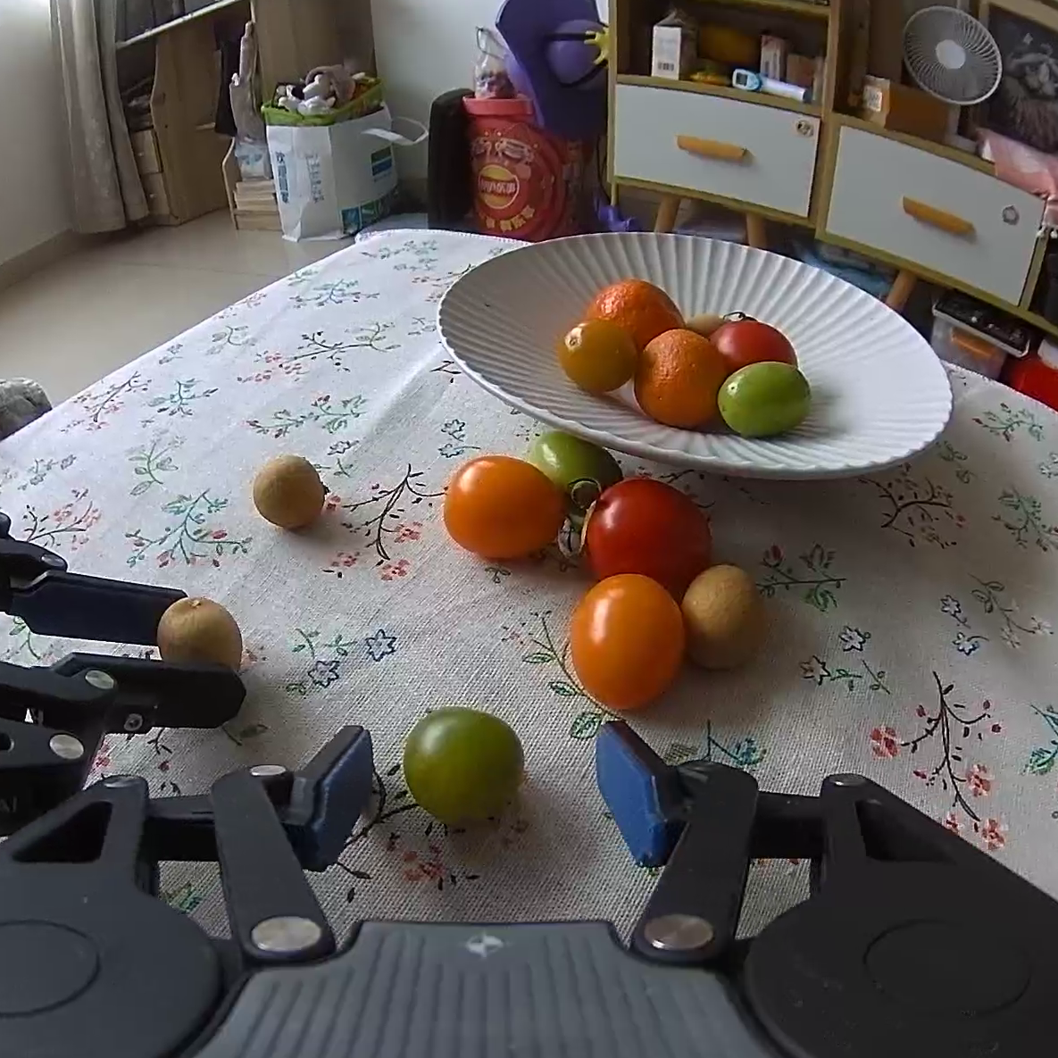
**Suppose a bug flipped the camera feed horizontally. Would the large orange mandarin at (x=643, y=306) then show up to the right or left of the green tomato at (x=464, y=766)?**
left

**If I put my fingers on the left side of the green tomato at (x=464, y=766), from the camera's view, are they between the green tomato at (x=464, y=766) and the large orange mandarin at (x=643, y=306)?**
no

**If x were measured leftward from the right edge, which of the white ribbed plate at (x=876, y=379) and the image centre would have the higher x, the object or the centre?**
the centre

